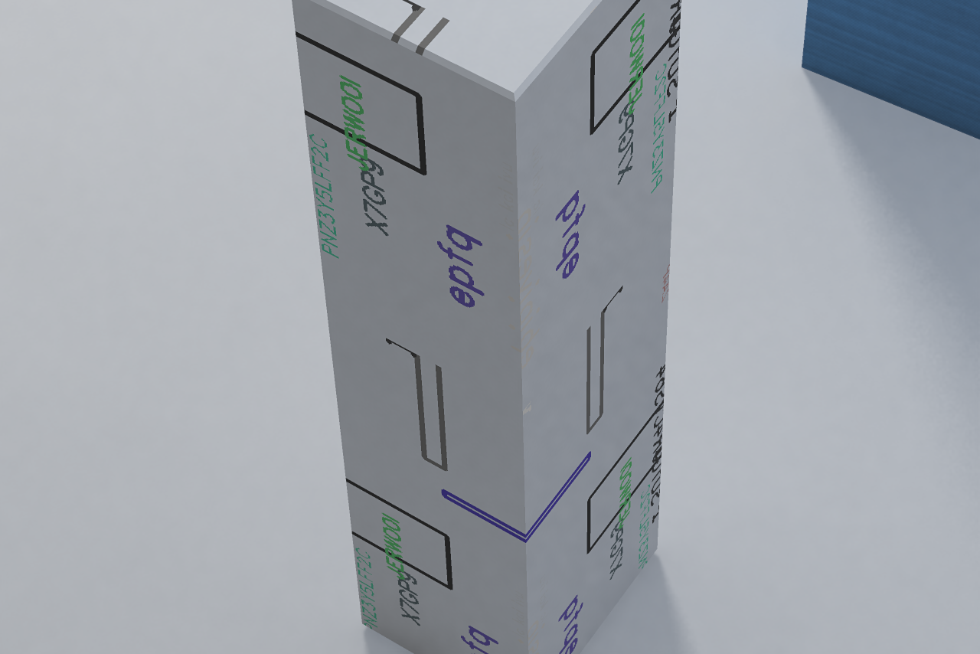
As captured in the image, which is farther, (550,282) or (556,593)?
(556,593)

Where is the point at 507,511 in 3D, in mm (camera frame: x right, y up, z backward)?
(3, -33, -541)

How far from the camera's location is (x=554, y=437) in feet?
1.746

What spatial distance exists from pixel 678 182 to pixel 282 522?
0.411 ft

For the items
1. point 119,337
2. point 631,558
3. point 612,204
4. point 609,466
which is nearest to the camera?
point 612,204

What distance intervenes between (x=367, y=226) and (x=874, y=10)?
0.213 metres

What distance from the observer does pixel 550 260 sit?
489 millimetres

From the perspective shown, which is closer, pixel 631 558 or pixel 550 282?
pixel 550 282

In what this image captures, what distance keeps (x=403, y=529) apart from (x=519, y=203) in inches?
4.84

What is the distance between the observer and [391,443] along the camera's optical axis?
0.548 metres

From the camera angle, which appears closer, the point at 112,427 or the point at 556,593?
the point at 556,593

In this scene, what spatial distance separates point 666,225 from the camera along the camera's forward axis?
53.2 centimetres

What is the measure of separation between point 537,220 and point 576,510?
0.102 metres

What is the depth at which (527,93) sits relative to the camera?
0.447 metres

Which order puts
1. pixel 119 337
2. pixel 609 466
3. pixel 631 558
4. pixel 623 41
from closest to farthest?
pixel 623 41, pixel 609 466, pixel 631 558, pixel 119 337

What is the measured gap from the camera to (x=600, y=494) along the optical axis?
0.572 meters

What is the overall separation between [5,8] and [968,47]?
229 mm

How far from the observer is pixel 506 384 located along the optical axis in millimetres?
507

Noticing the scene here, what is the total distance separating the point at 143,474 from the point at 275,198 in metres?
0.079

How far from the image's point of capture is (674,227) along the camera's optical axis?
0.674m

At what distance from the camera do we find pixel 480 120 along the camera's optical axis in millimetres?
454

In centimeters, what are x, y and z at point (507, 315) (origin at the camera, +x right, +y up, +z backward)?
(0.3, 0.2, -49.1)

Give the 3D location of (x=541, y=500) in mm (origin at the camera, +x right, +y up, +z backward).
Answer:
(9, -31, -542)
